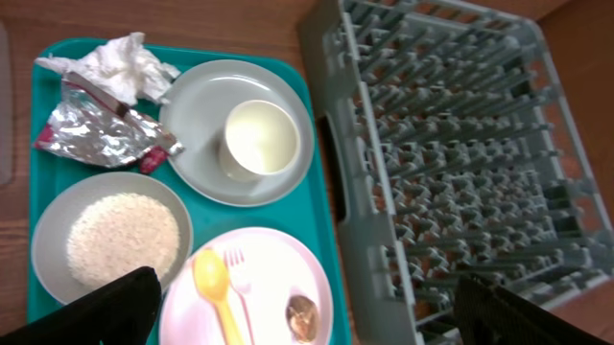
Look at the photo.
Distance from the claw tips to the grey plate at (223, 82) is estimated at 14 inches.
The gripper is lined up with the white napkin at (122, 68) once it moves 7 inches left and 1 inch up.
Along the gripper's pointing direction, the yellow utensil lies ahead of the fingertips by 7 inches.
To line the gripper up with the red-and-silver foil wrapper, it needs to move 8 inches left.
